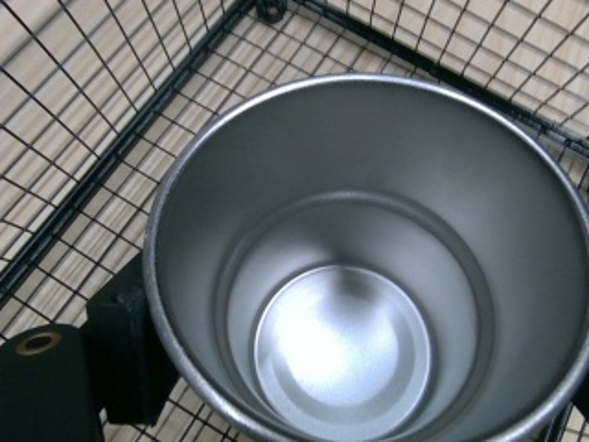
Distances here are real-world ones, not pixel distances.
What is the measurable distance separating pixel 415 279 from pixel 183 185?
2.64 inches

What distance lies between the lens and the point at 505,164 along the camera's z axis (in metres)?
0.075

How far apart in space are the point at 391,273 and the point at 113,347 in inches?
2.88

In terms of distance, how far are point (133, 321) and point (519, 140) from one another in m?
0.074

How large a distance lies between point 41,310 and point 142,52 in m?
0.122

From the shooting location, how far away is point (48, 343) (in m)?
0.064

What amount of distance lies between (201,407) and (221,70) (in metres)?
0.148

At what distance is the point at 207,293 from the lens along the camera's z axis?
0.082 m

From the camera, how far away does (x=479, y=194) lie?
3.23 inches

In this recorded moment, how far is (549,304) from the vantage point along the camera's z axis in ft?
0.221

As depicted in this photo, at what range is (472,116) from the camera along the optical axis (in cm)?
7.5

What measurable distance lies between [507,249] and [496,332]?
0.058ft

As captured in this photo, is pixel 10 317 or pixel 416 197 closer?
pixel 416 197

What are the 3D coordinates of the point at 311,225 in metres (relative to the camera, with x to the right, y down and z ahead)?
(0.005, 0.001, 0.104)

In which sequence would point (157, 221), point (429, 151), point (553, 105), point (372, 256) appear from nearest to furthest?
point (157, 221)
point (429, 151)
point (372, 256)
point (553, 105)

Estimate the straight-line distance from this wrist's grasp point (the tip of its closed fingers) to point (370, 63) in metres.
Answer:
0.119

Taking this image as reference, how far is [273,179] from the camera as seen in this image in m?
0.090

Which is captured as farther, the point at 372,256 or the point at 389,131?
the point at 372,256

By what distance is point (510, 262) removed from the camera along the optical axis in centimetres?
7.8

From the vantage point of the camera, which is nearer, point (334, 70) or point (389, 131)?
point (389, 131)

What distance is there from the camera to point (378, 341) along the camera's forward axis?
108 millimetres

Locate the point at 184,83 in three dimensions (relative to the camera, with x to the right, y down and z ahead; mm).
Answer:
(-51, -64, 191)

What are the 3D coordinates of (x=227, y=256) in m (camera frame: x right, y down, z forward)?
(-0.015, 0.008, 0.089)

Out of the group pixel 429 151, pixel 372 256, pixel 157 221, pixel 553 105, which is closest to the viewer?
pixel 157 221

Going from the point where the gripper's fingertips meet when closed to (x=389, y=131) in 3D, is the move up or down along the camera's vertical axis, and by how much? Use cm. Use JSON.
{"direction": "up", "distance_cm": 2.7}

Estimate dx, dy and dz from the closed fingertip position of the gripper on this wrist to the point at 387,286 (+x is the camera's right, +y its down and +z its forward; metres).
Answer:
(0.010, 0.011, 0.001)

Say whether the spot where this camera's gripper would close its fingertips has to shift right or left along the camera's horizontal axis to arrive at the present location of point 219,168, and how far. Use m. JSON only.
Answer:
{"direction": "left", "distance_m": 0.031}
